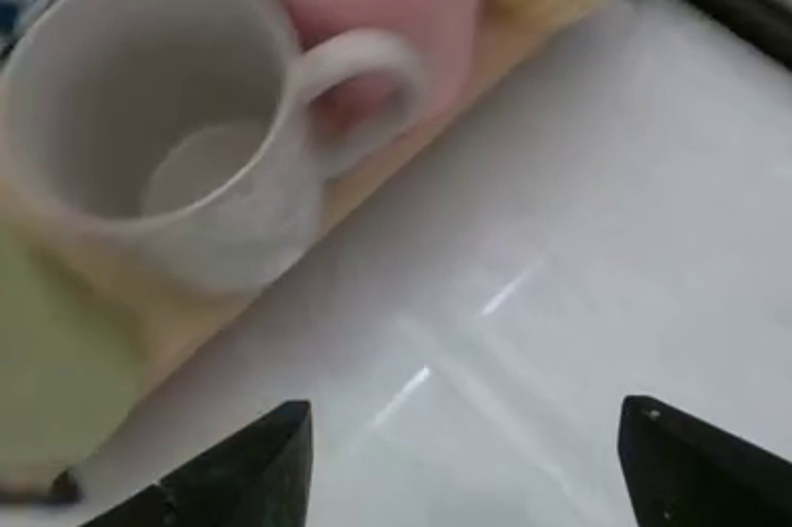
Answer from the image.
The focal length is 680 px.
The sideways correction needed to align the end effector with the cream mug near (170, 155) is 11 cm left.
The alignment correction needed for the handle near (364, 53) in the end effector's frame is 2 cm left and 6 cm up.
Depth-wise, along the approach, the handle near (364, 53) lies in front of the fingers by 14 cm.
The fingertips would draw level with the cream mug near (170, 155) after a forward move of 21 cm.
